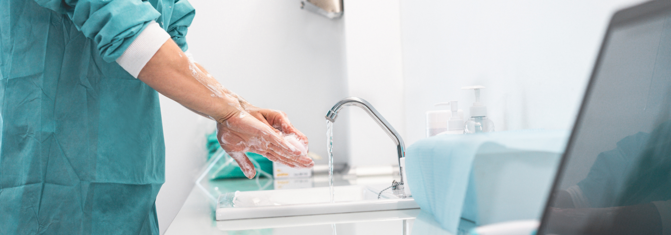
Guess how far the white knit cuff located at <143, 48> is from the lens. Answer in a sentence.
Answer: The white knit cuff located at <143, 48> is at a depth of 0.776 m.
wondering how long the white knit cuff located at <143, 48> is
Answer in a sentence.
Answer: The longest visible dimension of the white knit cuff located at <143, 48> is 0.091 m.
